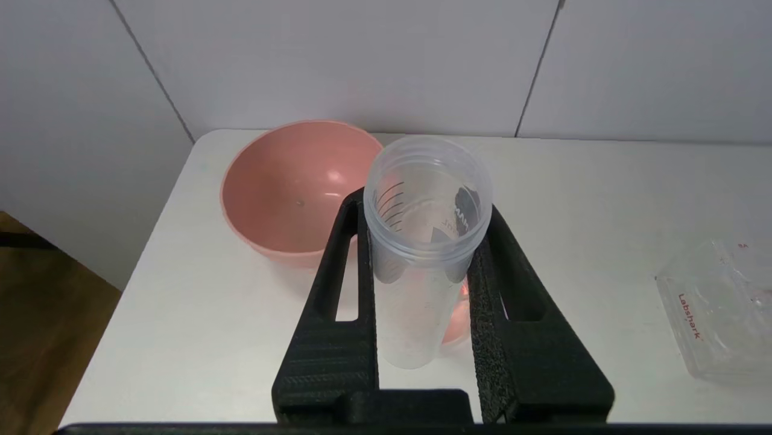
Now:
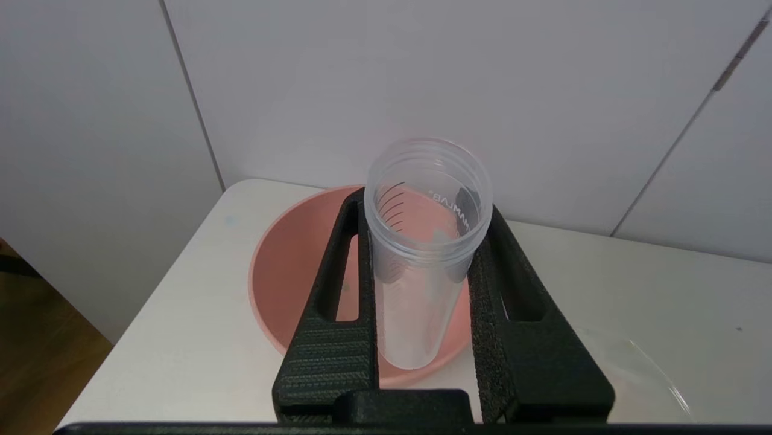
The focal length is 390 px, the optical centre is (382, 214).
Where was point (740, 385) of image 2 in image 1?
[593, 234]
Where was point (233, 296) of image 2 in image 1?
[216, 223]
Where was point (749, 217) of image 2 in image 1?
[612, 108]
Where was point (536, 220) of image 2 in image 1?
[453, 133]
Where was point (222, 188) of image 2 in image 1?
[191, 140]
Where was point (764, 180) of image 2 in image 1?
[615, 78]
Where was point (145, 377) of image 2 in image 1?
[162, 287]
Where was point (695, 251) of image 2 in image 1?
[581, 142]
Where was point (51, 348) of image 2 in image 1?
[74, 308]
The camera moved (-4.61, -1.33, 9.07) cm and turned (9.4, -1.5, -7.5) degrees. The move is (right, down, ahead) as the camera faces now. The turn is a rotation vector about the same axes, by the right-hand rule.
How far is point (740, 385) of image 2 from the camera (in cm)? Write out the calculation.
Match in image 1: (593, 234)
Lens distortion: small
With the camera's turn undone = (593, 234) rotated by (-9.4, 1.5, 7.5) degrees = (604, 330)
Parallax in x = 604 - 740 = -136 px
Pixels from centre = 604 - 382 = 222 px
Depth = (focal length * move right - pixels from centre * move ahead) / parallax = (390 * (-4.61) - 222 * 9.07) / (-136) = (-1797.9 - 2013.54) / (-136) = -3811.44 / (-136) = 28.0 cm
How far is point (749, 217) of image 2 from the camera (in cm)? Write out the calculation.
Match in image 1: (612, 108)
Lens distortion: small
With the camera's turn undone = (612, 108) rotated by (-9.4, 1.5, 7.5) degrees = (628, 204)
Parallax in x = 628 - 749 = -121 px
Pixels from centre = 628 - 382 = 246 px
Depth = (focal length * move right - pixels from centre * move ahead) / parallax = (390 * (-4.61) - 246 * 9.07) / (-121) = (-1797.9 - 2231.22) / (-121) = -4029.12 / (-121) = 33.3 cm
